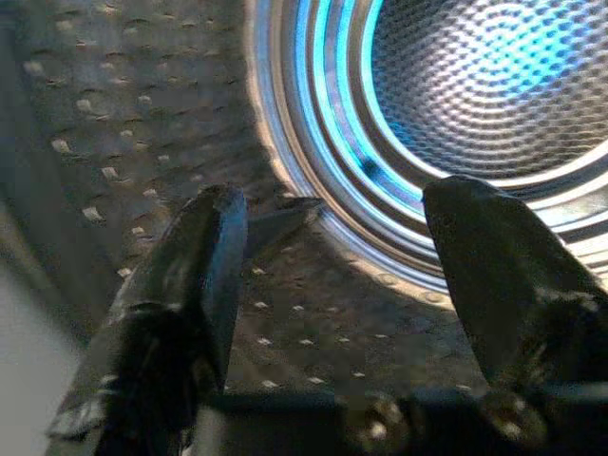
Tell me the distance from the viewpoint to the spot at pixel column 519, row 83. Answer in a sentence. It's roughly 45.0 centimeters from the lens.
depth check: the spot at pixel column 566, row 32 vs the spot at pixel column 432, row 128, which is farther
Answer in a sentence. I'd go with the spot at pixel column 432, row 128.
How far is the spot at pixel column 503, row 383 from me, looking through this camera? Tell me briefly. 6.6 centimeters.
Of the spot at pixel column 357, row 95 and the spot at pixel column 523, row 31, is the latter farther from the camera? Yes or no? No.
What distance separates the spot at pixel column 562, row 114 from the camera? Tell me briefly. About 43.9 centimeters.
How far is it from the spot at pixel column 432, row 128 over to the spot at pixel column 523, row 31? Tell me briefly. approx 14.1 centimeters
